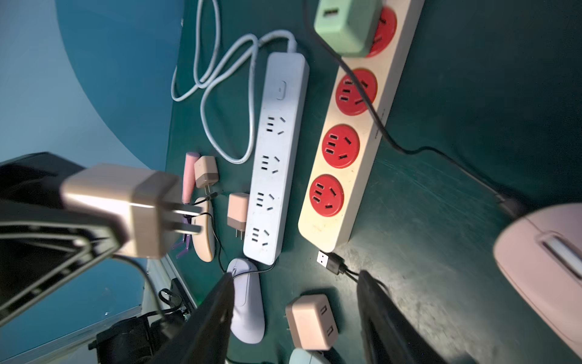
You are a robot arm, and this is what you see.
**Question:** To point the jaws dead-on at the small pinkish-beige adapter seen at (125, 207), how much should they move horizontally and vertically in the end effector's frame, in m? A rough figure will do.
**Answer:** 0.08 meters to the left, then 0.04 meters up.

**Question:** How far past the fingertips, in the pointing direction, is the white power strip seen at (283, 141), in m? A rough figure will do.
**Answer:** Around 0.15 meters.

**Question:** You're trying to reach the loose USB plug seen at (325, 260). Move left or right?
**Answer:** Right.

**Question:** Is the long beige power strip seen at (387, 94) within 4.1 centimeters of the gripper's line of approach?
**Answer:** No.

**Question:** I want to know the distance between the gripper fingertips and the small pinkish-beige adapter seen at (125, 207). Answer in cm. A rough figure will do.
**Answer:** Around 8 centimeters.

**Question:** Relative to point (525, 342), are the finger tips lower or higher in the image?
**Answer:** Higher.

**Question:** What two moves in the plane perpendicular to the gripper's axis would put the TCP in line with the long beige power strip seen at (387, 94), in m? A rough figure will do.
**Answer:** 0.07 meters to the right, then 0.07 meters up.

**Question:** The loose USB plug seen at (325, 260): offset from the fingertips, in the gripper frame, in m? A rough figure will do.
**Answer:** 0.03 meters to the right, then 0.09 meters down, then 0.09 meters forward.

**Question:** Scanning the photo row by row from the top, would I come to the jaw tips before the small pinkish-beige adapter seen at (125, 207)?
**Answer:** No.

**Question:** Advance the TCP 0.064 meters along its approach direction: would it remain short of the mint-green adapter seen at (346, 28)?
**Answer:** Yes.

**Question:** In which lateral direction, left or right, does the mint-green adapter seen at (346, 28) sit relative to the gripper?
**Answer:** Right.

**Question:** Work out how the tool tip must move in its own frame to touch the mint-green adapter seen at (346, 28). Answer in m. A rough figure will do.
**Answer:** 0.03 meters to the right, then 0.11 meters up, then 0.10 meters forward.

